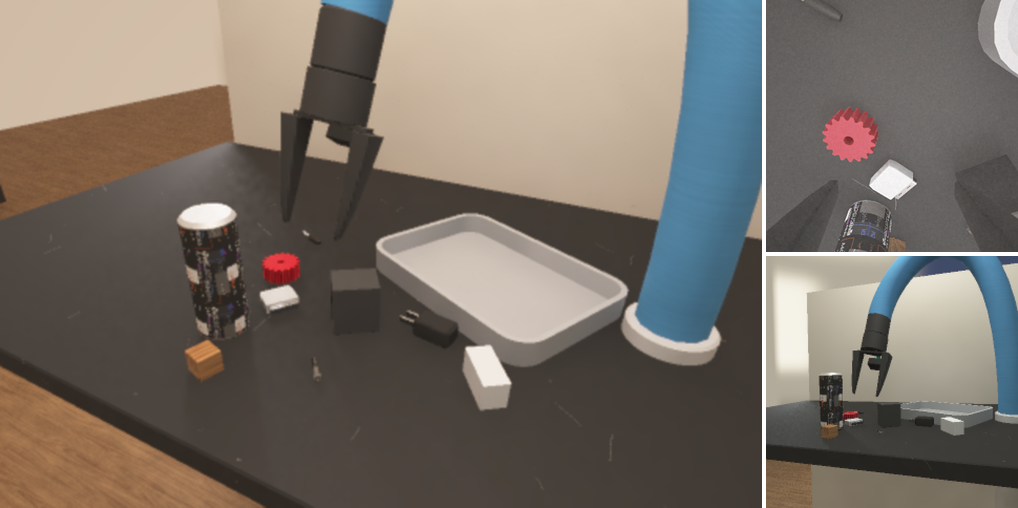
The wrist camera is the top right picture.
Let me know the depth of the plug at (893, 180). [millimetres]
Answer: around 188 millimetres
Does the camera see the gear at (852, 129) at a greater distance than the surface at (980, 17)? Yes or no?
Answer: yes
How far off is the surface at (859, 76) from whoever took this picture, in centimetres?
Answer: around 15.3 centimetres
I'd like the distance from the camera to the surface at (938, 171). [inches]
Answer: around 7.6 inches
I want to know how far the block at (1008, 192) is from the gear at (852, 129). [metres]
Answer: around 0.130 metres
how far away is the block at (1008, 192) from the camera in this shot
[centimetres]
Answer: around 14.4 centimetres
